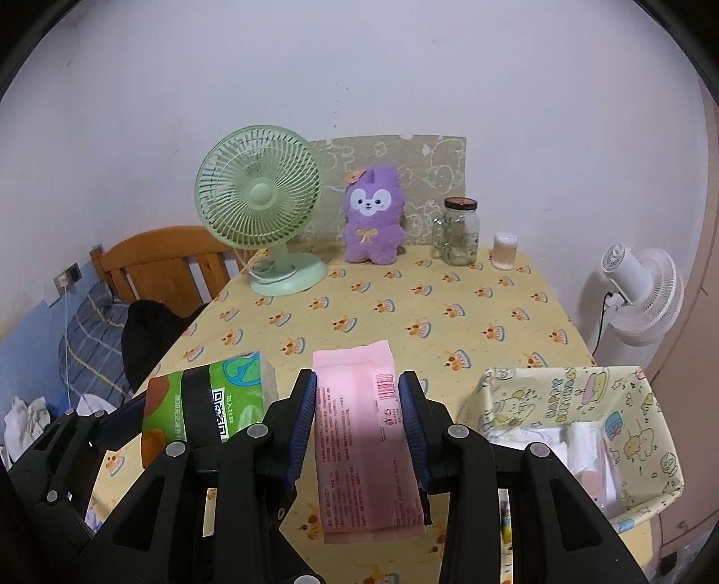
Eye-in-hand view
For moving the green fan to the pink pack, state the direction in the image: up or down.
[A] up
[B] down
[B] down

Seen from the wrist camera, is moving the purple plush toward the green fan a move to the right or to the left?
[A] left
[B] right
[A] left

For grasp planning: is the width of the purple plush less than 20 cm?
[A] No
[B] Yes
[B] Yes

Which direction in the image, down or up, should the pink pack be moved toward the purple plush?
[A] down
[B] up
[B] up

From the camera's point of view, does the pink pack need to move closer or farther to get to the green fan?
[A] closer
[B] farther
[B] farther

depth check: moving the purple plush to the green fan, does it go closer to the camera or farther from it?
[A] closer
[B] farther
[A] closer

